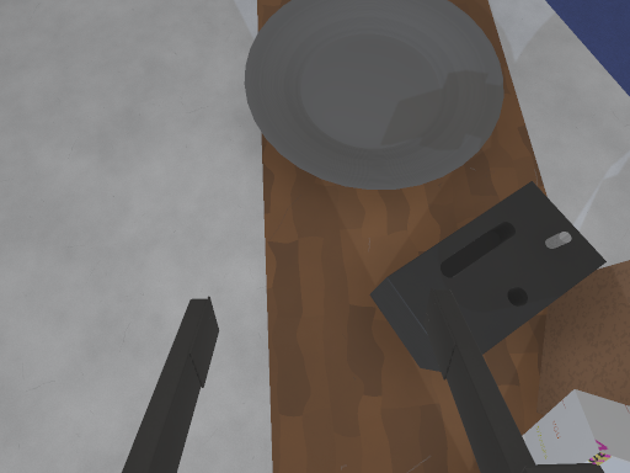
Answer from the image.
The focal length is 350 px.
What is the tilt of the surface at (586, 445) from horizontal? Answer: approx. 90 degrees
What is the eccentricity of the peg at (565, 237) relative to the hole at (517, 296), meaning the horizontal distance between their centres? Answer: approx. 38 mm
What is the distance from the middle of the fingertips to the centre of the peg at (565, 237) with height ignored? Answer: approx. 135 mm
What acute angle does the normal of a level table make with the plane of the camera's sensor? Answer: approx. 72 degrees
